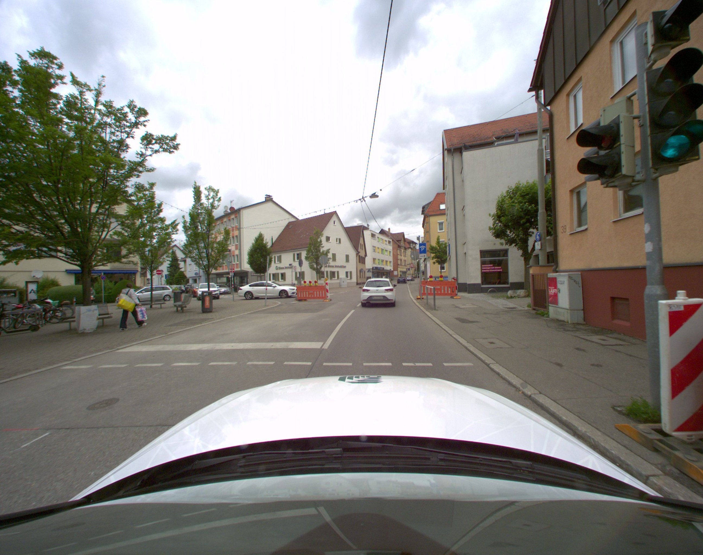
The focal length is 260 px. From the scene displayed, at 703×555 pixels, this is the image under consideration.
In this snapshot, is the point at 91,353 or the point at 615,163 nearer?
the point at 615,163

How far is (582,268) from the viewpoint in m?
7.03

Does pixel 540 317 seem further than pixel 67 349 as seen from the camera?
Yes

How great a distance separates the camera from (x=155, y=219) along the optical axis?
1155 cm

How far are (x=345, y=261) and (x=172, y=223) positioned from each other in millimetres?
28732

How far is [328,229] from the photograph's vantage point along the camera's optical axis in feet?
120

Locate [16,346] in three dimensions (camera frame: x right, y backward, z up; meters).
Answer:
(-9.09, -7.04, -1.87)

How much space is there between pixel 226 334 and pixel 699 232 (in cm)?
990

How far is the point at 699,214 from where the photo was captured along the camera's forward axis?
417cm

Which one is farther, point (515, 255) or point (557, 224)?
point (515, 255)

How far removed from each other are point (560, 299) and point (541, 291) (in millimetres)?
2423

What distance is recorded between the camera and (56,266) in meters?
25.3

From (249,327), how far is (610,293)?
9584mm

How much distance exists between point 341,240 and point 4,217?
108 ft

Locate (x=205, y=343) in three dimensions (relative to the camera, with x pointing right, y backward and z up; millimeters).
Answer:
(-3641, -6334, -1608)

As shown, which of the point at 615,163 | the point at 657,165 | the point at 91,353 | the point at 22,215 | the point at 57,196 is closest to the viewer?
the point at 657,165

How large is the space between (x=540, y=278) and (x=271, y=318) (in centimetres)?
1045

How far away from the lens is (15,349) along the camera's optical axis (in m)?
6.63

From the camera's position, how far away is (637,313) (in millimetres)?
5363

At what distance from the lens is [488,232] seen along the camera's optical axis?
1848cm

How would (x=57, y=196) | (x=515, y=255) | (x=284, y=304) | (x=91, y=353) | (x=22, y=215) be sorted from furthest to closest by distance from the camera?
(x=515, y=255) > (x=284, y=304) > (x=57, y=196) > (x=22, y=215) > (x=91, y=353)

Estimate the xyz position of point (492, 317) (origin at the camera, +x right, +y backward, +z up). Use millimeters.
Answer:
(4496, -8656, -1348)

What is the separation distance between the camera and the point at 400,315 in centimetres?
1026
